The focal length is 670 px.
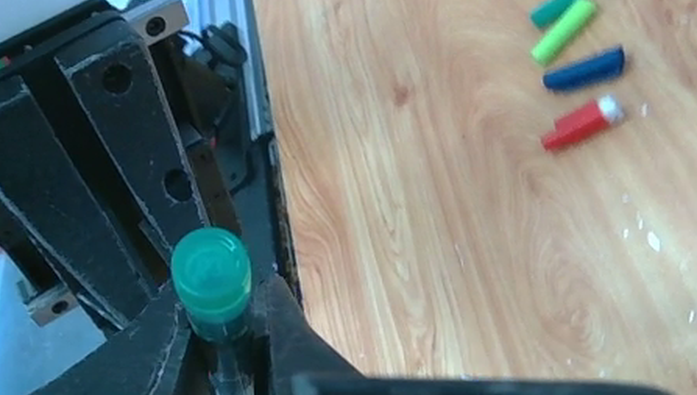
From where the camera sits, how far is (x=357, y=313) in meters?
0.426

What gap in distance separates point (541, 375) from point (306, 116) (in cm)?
27.5

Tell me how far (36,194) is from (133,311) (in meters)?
0.040

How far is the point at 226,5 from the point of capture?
67.6 cm

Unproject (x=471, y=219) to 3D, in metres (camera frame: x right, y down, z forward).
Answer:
(0.069, 0.013, 0.398)

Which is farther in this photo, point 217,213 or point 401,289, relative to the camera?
point 401,289

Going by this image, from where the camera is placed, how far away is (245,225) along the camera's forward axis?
0.528 metres

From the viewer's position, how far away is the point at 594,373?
324 millimetres

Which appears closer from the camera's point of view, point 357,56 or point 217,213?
point 217,213

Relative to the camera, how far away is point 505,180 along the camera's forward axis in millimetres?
394

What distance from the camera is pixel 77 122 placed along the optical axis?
0.164 meters

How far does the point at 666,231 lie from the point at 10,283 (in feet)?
2.404

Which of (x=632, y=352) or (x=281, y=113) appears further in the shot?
(x=281, y=113)

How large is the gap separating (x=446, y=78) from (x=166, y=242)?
31.2cm

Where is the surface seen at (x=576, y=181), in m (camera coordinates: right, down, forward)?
(0.117, -0.008, 0.367)

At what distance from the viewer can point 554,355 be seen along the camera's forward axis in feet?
1.113

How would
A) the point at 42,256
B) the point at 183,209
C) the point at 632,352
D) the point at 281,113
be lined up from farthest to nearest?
the point at 281,113 → the point at 632,352 → the point at 42,256 → the point at 183,209

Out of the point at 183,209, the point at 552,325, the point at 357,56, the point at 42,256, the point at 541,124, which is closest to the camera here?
the point at 183,209

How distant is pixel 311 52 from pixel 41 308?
388mm

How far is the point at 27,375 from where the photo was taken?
0.673 m

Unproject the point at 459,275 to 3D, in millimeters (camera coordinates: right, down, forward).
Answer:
(61, 44, 390)

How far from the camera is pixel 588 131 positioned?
36.7 cm

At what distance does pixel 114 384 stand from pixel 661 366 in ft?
0.936
